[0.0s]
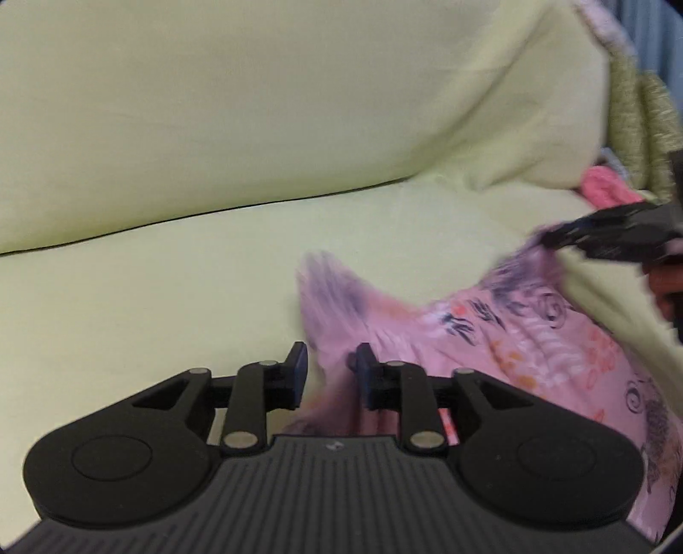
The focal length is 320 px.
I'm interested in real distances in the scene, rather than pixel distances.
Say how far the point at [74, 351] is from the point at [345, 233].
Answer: 31.7 centimetres
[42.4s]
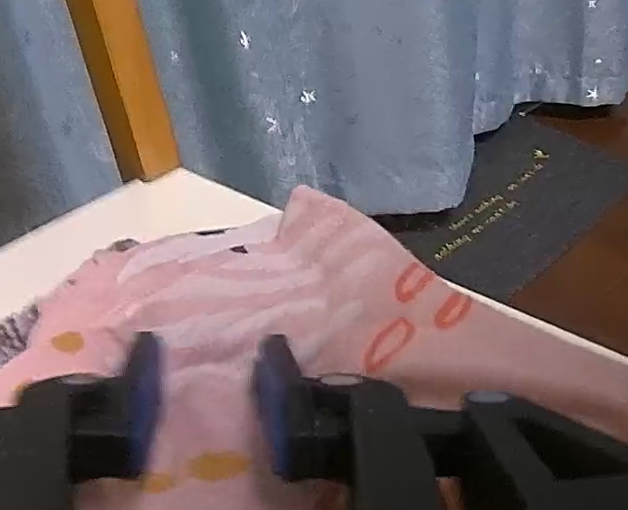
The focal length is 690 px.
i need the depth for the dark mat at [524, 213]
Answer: 101.4 centimetres
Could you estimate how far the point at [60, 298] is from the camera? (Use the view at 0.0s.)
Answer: 23.8 centimetres
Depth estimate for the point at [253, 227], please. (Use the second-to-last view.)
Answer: 36.2 centimetres
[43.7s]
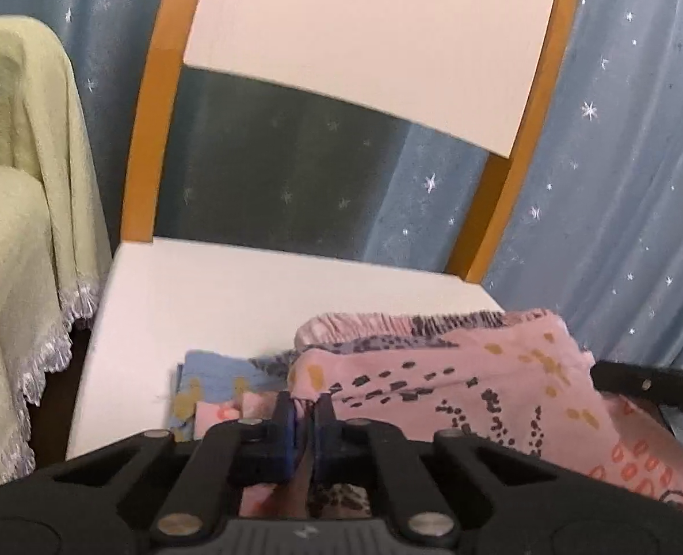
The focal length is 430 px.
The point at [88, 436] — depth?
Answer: 16.6 centimetres
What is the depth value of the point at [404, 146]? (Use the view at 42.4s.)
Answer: 92.4 centimetres
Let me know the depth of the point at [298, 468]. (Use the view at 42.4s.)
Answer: 9.7 centimetres
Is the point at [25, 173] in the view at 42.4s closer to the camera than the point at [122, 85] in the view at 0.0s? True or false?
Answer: false
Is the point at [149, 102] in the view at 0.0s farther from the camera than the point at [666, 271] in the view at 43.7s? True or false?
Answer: false
